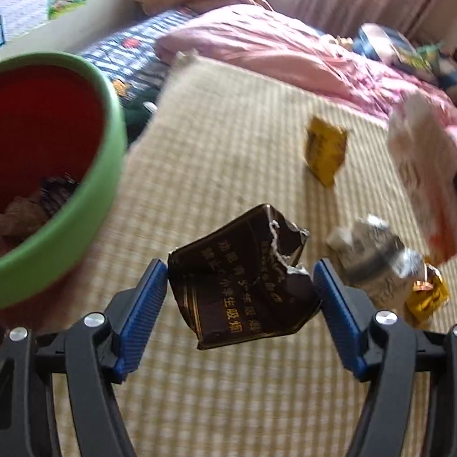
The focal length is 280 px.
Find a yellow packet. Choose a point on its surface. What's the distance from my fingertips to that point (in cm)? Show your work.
Where the fingertips would meet: at (241, 265), depth ≈ 13.1 cm
Yellow packet: at (325, 152), depth ≈ 25.8 cm
Ahead = object depth − fingertip depth = 25.8 − 13.1 = 12.7 cm
Right of the fingertips ≈ 8.0 cm
Down from the fingertips ≈ -7.3 cm
Straight-line distance = √(ahead² + right² + down²) = √(12.7² + 8.0² + (-7.3)²) = 16.7 cm
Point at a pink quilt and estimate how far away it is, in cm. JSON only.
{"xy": [266, 38], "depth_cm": 97.0}
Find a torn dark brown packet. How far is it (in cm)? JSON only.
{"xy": [243, 294], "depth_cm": 10.1}
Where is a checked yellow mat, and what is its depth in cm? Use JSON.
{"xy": [234, 125], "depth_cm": 28.7}
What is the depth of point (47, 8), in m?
1.16
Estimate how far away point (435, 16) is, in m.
1.84
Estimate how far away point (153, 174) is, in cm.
22.0
